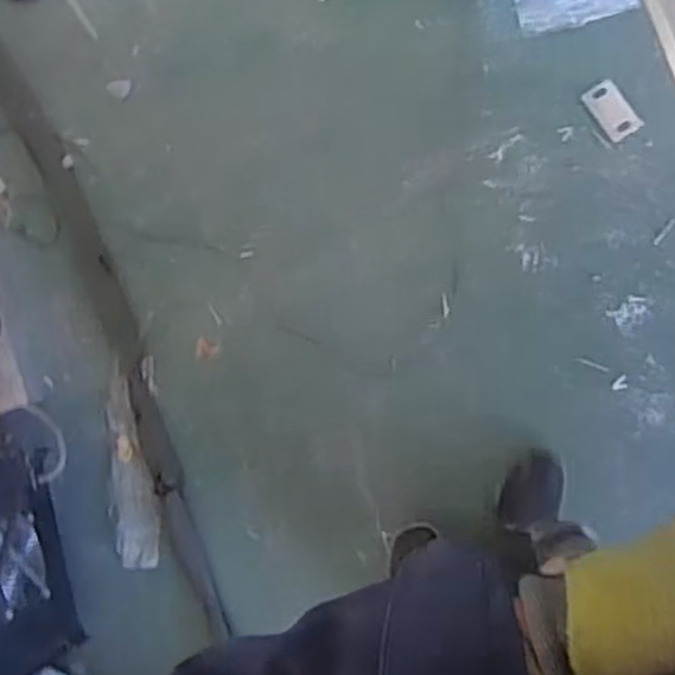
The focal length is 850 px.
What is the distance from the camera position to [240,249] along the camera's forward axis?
4.533ft

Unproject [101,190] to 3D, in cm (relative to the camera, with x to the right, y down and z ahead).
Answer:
(-39.4, -24.6, 139.1)

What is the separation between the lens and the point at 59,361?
1.38m

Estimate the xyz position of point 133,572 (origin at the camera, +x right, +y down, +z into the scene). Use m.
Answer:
(-0.334, 0.381, 1.374)

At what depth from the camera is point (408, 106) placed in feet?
4.46

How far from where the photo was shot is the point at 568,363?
1.34m

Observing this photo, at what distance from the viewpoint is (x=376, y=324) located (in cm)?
136.5

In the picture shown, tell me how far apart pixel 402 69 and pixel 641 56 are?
36.2 cm

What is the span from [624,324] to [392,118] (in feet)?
1.59

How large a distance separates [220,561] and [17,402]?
16.12 inches

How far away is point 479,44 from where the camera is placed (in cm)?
134.4

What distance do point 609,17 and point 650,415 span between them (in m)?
0.61

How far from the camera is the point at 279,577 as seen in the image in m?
1.33

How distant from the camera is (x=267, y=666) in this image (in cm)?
40.4

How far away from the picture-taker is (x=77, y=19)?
139.0 cm

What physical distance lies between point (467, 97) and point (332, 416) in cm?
54.9

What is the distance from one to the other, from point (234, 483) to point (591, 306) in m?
0.62

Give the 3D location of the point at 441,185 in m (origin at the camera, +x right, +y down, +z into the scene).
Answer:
(0.163, -0.241, 1.349)
